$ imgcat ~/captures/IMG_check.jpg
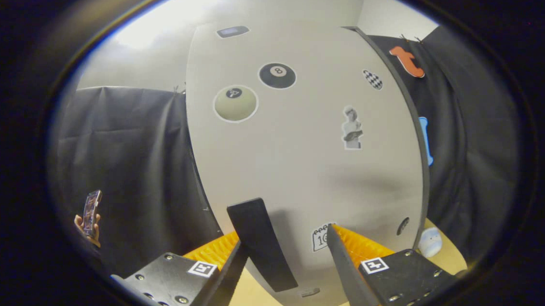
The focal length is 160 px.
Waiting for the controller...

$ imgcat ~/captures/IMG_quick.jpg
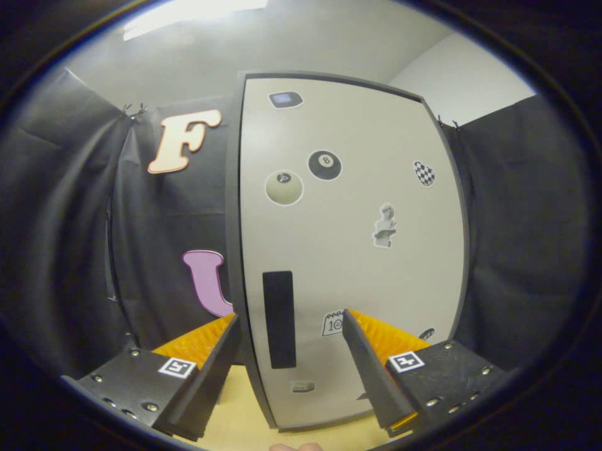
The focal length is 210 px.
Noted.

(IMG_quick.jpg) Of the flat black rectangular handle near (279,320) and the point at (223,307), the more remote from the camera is the point at (223,307).
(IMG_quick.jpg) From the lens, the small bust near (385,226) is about 23.1cm away.
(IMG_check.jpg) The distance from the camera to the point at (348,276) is 5.6cm.
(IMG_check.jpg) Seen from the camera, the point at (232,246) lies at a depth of 9.8cm.
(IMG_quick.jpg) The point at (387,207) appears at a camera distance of 23.4cm.
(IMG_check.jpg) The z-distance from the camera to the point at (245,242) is 10.8cm.
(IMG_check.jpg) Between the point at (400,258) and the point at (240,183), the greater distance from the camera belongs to the point at (240,183).
